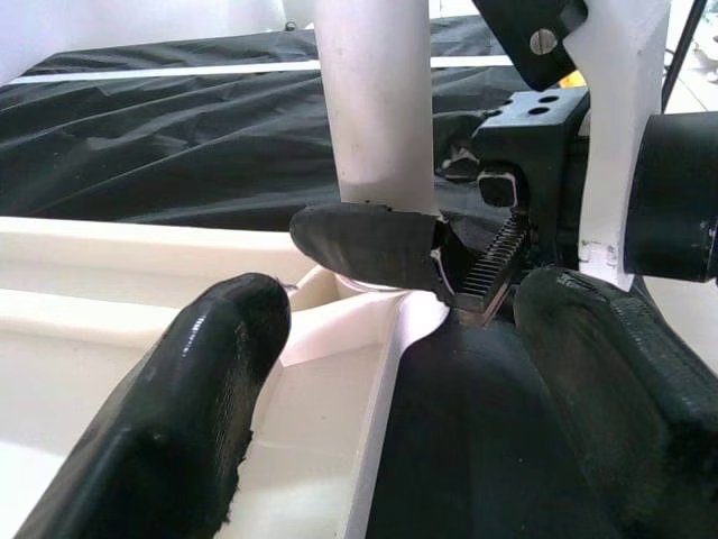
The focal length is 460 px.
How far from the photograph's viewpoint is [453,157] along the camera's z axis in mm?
175

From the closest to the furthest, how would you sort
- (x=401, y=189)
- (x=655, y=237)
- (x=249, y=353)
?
(x=249, y=353) → (x=655, y=237) → (x=401, y=189)

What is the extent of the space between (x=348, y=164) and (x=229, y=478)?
128 mm

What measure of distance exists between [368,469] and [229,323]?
11.8cm

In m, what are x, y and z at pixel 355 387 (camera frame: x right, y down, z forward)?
(-0.001, 0.053, 0.199)

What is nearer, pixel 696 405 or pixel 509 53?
pixel 696 405

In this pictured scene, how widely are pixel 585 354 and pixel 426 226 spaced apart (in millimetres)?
68

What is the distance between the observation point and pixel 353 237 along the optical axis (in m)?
0.149

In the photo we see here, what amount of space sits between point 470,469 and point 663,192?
121 millimetres

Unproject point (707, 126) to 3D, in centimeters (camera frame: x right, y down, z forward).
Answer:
(8.4, -3.4, 10.6)

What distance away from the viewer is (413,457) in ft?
0.588

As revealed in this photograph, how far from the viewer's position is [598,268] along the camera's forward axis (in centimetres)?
12.1

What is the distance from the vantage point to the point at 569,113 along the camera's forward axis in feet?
0.379

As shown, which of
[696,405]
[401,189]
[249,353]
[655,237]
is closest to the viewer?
[696,405]

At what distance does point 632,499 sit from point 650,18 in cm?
9.3

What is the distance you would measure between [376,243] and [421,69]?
63 millimetres

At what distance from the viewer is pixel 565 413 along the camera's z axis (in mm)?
78

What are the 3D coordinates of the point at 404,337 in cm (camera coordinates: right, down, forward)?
(2.2, 3.2, 20.9)

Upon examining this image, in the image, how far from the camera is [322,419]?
19.4cm

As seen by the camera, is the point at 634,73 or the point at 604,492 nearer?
the point at 604,492

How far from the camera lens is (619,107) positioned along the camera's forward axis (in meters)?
0.101

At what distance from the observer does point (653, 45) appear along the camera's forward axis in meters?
0.097

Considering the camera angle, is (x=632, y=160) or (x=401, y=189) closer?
(x=632, y=160)
